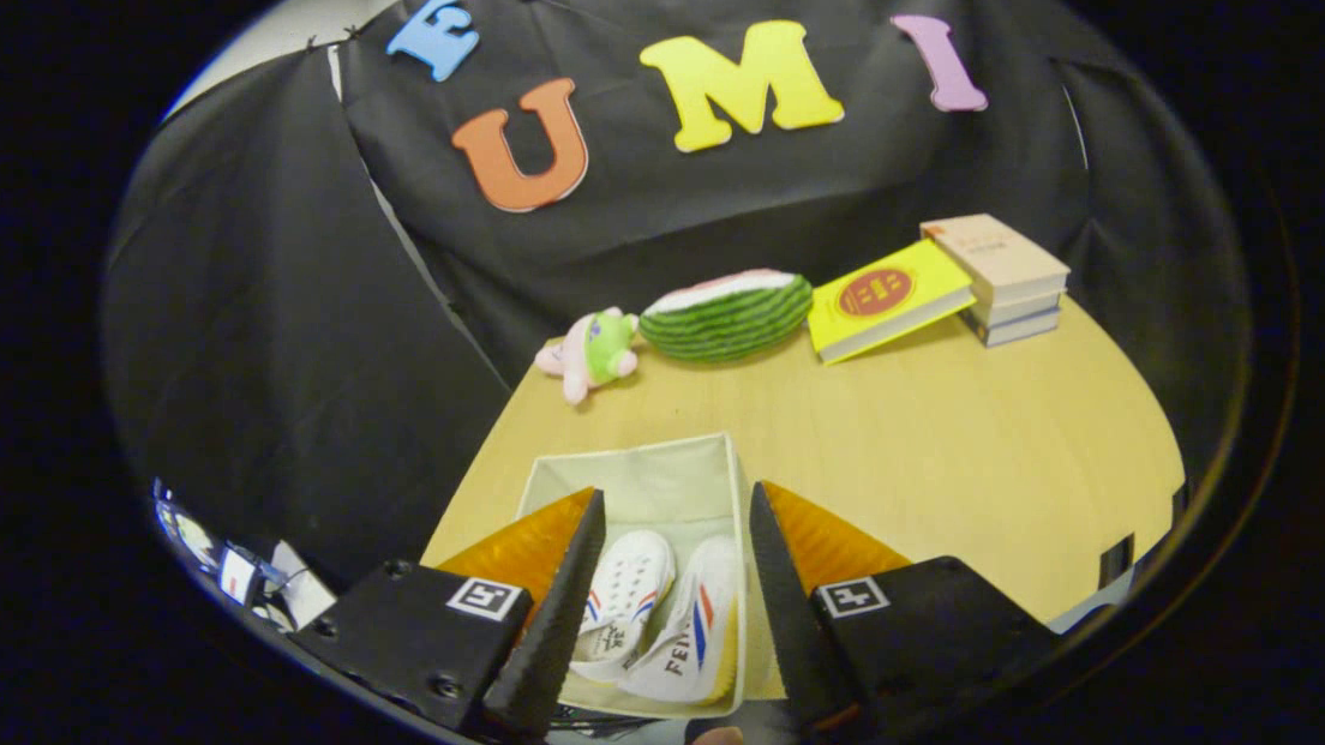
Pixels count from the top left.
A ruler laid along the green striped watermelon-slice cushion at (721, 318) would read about 11 in.
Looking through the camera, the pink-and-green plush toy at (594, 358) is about 25 in away.
